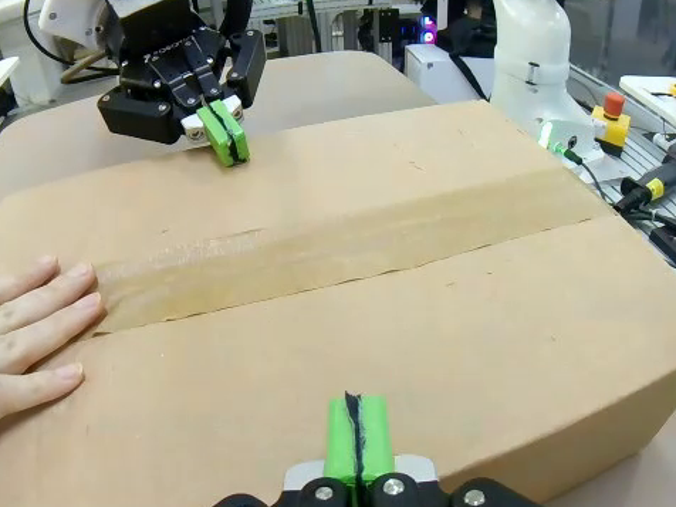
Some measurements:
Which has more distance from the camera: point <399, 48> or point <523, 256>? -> point <399, 48>
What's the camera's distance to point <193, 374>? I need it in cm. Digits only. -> 18.8
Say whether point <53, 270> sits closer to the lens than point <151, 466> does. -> No
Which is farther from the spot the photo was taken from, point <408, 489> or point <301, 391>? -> point <301, 391>
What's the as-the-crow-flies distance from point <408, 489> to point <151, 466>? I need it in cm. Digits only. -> 9.9
